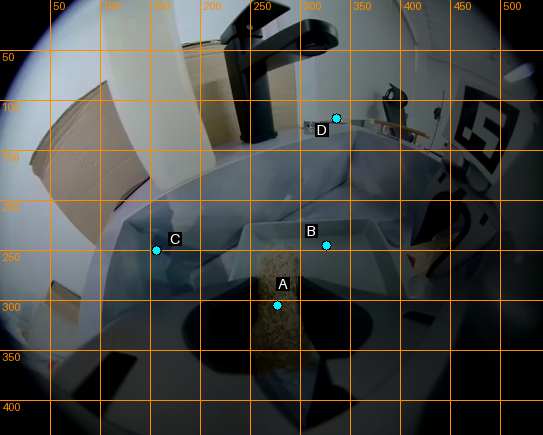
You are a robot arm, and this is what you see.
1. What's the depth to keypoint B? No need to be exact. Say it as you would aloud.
nineteen centimetres
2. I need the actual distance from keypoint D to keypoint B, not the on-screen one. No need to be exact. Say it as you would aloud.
eighty-five centimetres
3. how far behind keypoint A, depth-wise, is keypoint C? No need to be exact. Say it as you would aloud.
four centimetres
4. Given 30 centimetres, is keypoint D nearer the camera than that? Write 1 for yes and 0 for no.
0
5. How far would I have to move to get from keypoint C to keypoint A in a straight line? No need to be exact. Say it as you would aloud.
sixteen centimetres
